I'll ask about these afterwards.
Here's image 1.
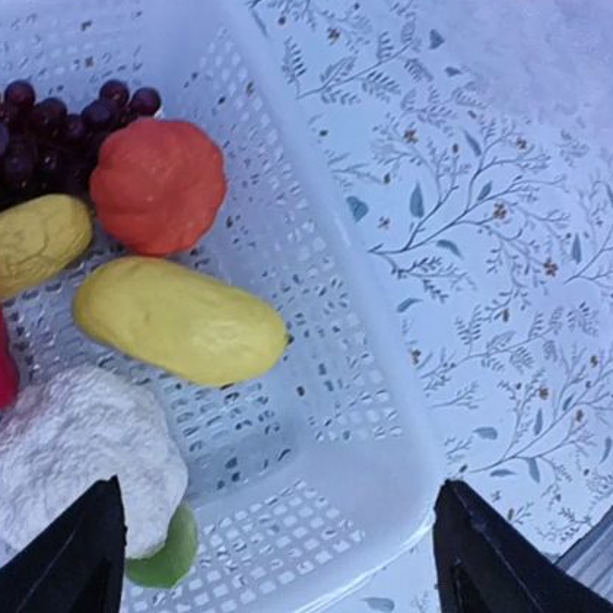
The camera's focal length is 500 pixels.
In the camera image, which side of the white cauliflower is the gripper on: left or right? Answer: Right.
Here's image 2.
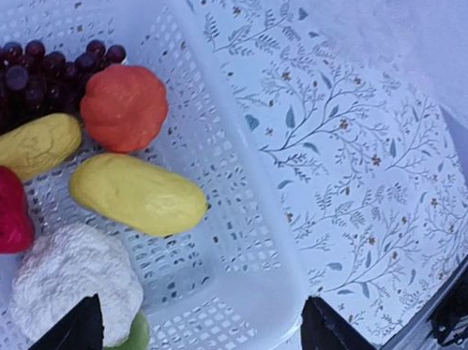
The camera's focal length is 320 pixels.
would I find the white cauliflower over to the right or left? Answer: Left.
